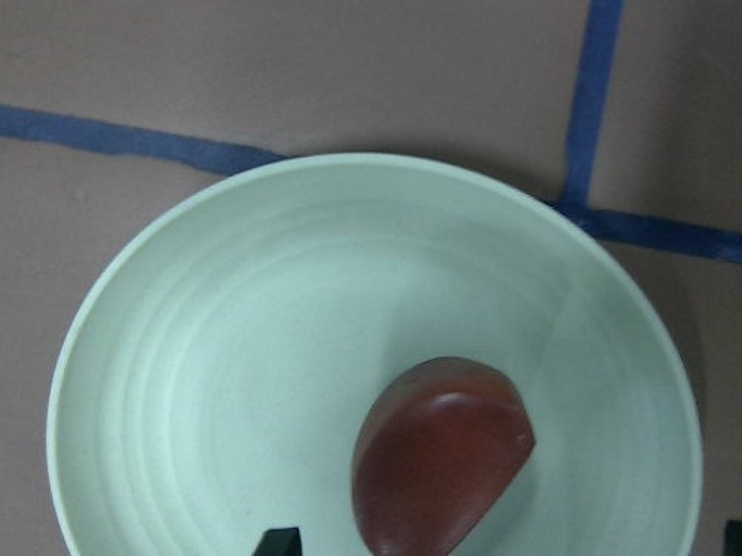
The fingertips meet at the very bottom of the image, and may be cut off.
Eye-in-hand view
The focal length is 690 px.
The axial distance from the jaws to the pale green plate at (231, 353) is 6 centimetres.
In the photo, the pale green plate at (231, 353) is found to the left of the gripper.
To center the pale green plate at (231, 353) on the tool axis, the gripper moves 8 centimetres left and 3 centimetres up.
